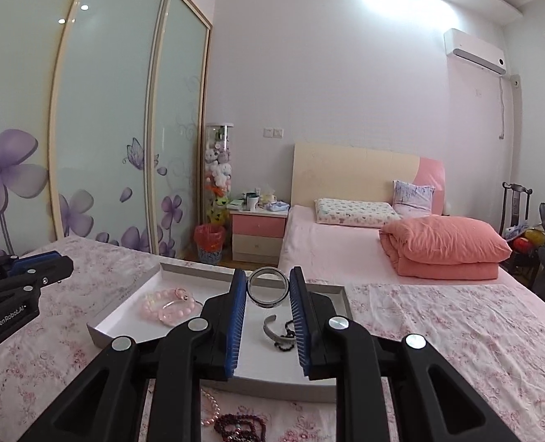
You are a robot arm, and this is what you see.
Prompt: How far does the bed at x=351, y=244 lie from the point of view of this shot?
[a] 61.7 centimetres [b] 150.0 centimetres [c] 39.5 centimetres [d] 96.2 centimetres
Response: b

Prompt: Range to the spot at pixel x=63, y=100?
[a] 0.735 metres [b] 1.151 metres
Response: a

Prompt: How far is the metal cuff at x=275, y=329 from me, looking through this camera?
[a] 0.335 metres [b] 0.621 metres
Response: a

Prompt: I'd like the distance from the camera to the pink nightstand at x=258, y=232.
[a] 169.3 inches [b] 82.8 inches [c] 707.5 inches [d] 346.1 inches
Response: b

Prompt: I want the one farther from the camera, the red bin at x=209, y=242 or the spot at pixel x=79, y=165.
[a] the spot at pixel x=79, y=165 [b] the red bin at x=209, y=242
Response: b

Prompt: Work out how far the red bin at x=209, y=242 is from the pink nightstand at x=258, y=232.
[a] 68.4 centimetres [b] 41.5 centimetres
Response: b

